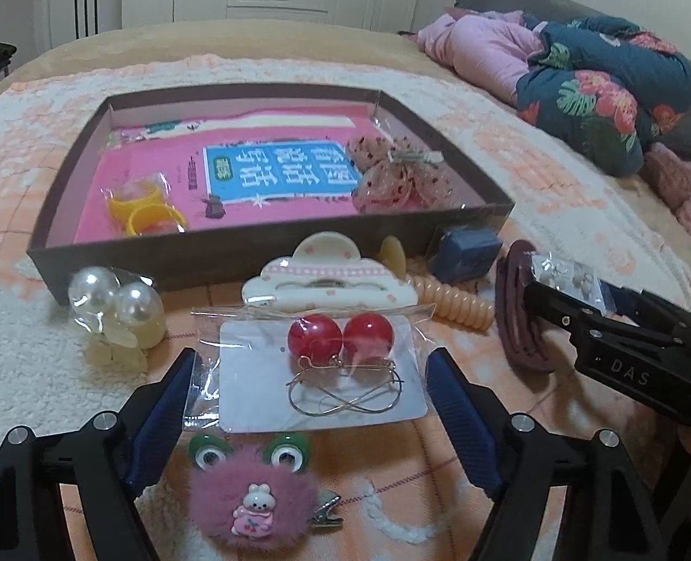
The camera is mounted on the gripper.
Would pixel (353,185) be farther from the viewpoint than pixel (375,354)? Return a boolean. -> true
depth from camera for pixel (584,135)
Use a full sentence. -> The estimated depth of pixel (584,135) from the camera is 54.9 cm.
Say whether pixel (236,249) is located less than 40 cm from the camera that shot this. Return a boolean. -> true
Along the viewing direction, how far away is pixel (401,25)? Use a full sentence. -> Pixel (401,25) lies at roughly 229.5 cm from the camera.
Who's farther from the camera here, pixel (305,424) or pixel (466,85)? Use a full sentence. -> Of pixel (305,424) and pixel (466,85), the more distant from the viewpoint is pixel (466,85).
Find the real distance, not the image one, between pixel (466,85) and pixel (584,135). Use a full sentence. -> distance from pixel (466,85) to pixel (584,135) is roughly 35.3 cm
